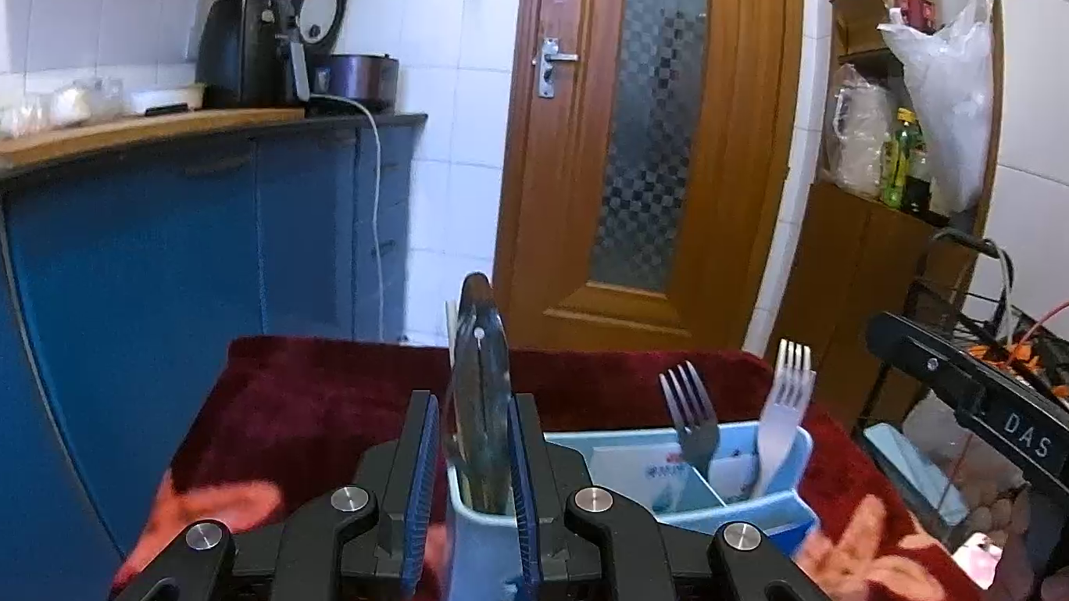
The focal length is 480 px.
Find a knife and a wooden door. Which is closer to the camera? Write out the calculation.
Knife: at (479, 372), depth ≈ 12.1 cm
Wooden door: at (659, 98), depth ≈ 124.6 cm
Comparison: 12.1 < 124.6
Closer: knife
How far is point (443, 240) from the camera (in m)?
1.554
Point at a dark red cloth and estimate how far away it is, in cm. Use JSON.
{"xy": [300, 411], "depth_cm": 35.3}
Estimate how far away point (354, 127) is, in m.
1.045
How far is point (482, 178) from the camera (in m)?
1.460
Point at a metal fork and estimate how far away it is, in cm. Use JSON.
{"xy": [686, 418], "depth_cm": 21.5}
